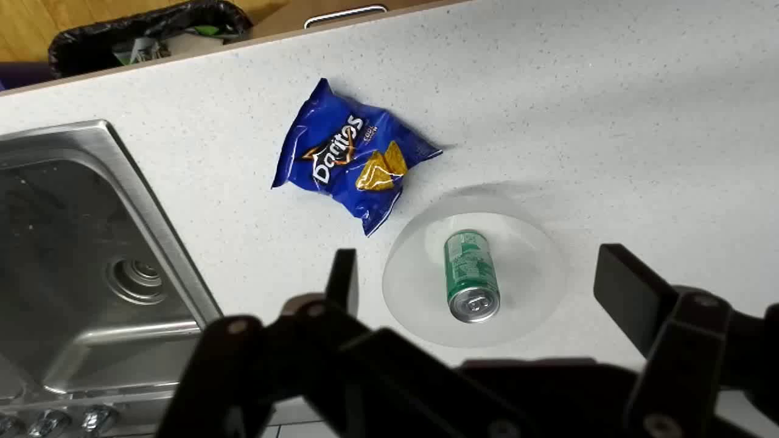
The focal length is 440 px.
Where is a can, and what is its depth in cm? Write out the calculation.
Pixel: (471, 264)
Edges: (469, 229), (474, 322)
Size in pixels = √((474 - 469)² + (322 - 229)²) = 93 px
True size ≈ 11.2 cm
Distance = focal length · true size / size in pixels = 440 · 11.2 / 93 = 53.0 cm
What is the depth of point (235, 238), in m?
0.572
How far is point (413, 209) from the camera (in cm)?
53.7
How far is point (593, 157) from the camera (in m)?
0.489
